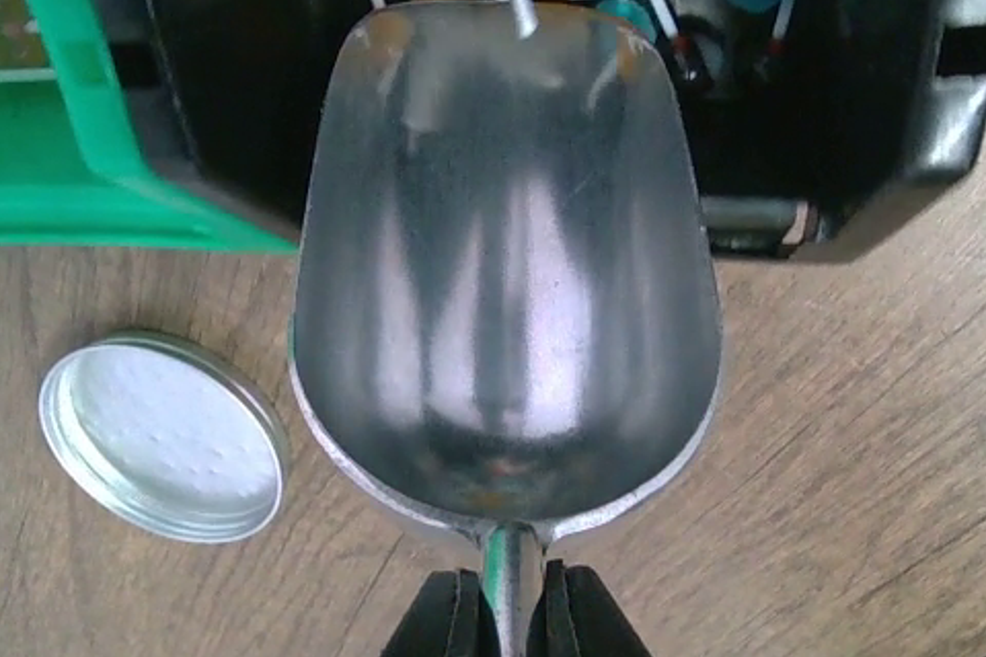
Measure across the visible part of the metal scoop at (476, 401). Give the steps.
Physical span ≈ 5.1 cm
Endpoints: (300, 398), (712, 407)
Span in the image = √((712 - 300)² + (407 - 398)²) = 412 px
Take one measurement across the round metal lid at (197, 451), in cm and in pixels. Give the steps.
Physical span ≈ 8.4 cm
Endpoints: (46, 375), (279, 492)
Span in the image = √((279 - 46)² + (492 - 375)²) = 261 px
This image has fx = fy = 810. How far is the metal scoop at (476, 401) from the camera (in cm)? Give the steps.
Depth = focal length · physical span / span in the image = 810 · 5.1 / 412 = 10.0 cm
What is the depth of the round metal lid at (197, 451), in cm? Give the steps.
Depth = focal length · physical span / span in the image = 810 · 8.4 / 261 = 26.1 cm
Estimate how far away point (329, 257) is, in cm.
10.8
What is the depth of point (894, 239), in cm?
19.2
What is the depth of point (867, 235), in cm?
13.0
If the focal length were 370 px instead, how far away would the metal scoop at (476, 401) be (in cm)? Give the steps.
Depth = focal length · physical span / span in the image = 370 · 5.1 / 412 = 4.6 cm
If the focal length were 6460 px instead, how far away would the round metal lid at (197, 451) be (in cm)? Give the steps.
Depth = focal length · physical span / span in the image = 6460 · 8.4 / 261 = 207.9 cm
